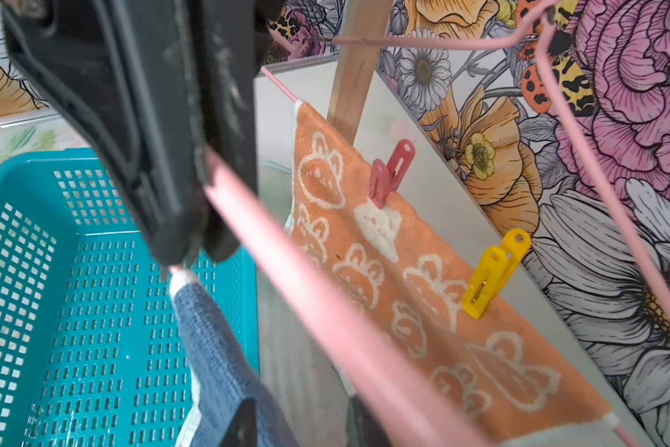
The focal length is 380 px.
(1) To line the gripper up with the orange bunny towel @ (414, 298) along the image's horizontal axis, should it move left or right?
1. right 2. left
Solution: 1
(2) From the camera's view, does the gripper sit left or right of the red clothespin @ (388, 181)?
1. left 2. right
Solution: 1
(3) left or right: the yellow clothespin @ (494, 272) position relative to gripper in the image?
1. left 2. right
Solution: 2
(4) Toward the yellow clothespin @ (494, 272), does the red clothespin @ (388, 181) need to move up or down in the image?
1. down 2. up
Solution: 1
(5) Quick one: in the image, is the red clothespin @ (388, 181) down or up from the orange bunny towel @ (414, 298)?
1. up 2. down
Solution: 1
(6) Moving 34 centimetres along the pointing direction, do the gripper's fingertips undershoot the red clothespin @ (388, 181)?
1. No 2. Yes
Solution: 1
